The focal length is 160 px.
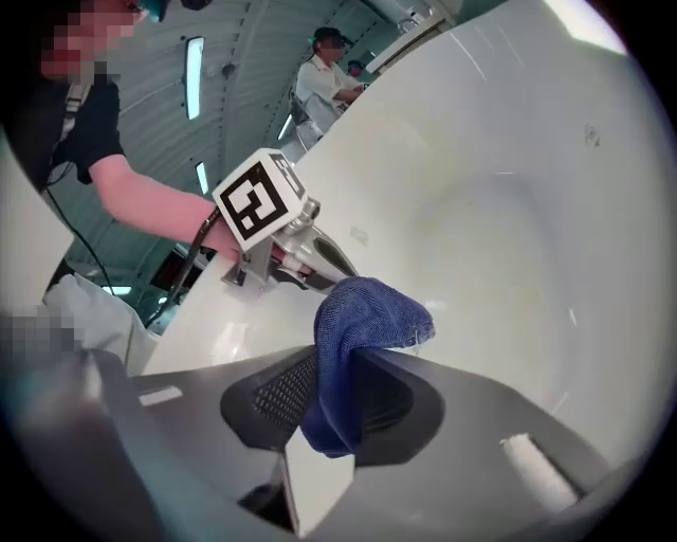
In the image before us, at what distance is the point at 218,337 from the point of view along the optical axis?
0.618 feet

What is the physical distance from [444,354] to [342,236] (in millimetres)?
351

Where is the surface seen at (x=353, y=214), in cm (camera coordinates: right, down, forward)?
(4.4, -15.6, 43.6)

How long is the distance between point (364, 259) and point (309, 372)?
13.14 inches

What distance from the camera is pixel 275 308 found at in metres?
0.258

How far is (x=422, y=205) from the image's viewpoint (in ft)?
1.845

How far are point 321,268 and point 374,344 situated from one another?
8.9cm

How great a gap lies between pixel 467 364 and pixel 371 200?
49.6 cm

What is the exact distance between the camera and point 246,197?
0.121 metres

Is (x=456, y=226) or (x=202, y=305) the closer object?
(x=202, y=305)

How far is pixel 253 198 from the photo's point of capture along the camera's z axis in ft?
0.396

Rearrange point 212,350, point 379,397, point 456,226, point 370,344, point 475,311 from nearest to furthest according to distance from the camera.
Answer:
point 379,397, point 370,344, point 212,350, point 475,311, point 456,226

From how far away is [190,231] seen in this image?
14.9 centimetres

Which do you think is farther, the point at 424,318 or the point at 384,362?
the point at 424,318

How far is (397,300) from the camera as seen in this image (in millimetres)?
115

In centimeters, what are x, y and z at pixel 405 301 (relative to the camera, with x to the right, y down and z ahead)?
(5.2, 2.4, 11.6)

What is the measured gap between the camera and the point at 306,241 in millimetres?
162

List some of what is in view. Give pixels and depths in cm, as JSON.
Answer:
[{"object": "blue cloth", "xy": [354, 339], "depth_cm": 10.5}]
